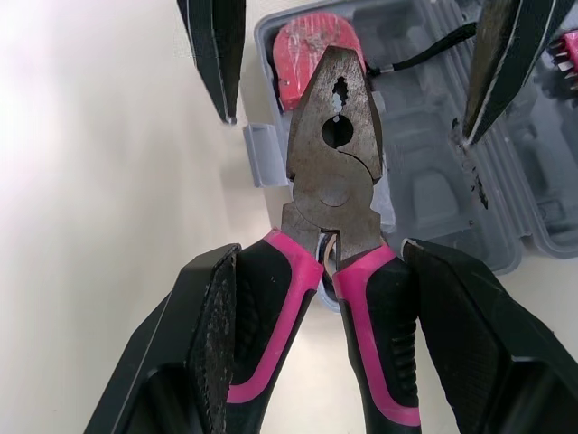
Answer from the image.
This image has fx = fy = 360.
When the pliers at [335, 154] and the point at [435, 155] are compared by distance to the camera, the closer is the pliers at [335, 154].
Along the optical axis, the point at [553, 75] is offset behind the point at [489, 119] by 11.9 cm.
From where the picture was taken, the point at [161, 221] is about 22.8 cm away.
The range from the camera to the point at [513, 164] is 21.0 cm.
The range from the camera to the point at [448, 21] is 22.8 cm.
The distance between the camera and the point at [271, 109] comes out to 22.7 cm.
